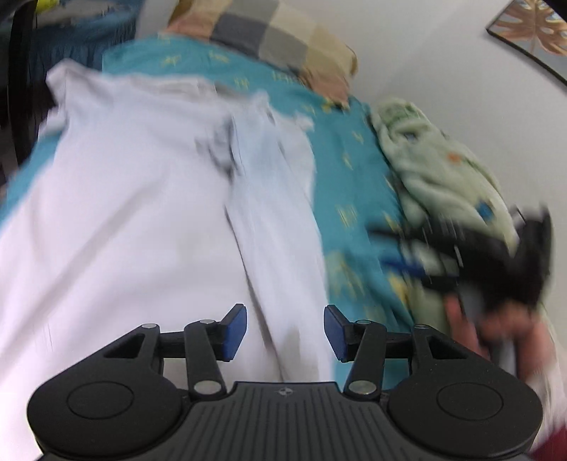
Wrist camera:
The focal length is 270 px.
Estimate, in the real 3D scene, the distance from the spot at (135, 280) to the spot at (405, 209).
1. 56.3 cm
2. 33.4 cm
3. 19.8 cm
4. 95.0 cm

1. 56.3 cm

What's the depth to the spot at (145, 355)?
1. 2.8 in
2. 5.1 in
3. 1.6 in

1. 2.8 in

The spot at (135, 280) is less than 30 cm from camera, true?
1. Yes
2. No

1. Yes

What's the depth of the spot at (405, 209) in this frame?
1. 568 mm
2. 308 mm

1. 568 mm

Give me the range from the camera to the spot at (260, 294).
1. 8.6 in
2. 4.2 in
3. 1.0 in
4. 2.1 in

1. 8.6 in

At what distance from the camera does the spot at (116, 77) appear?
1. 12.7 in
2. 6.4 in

1. 12.7 in

